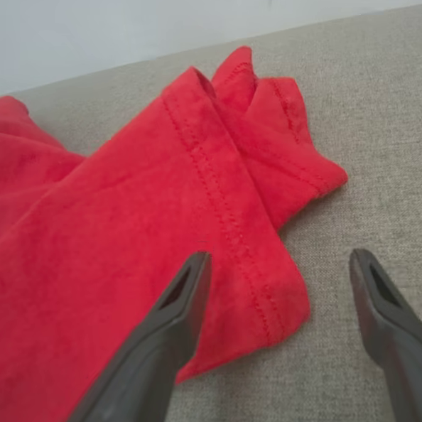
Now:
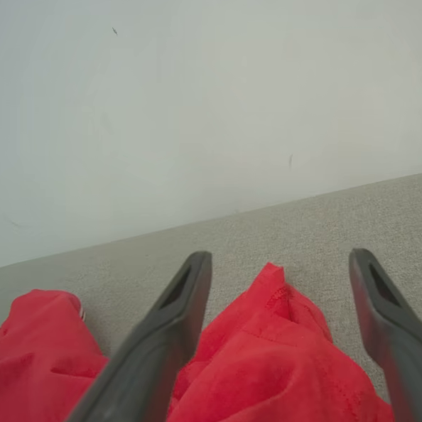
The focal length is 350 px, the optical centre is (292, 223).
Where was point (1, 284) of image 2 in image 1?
out of view
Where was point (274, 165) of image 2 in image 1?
[252, 3]
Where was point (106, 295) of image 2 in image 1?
[58, 112]
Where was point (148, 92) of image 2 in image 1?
out of view
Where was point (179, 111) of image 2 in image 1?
out of view
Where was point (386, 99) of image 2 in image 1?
out of view
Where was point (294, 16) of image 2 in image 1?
out of view
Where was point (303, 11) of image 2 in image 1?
out of view
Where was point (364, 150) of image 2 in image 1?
out of view
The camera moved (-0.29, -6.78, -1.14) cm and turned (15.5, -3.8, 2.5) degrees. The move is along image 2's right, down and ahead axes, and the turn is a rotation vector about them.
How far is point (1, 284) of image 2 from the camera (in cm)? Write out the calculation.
In image 1: out of view, so can't triangulate
Depth: about 42.1 cm
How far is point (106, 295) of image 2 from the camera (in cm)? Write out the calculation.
In image 1: (58, 112)
Lens distortion: too large to triangulate
Depth: about 31.3 cm
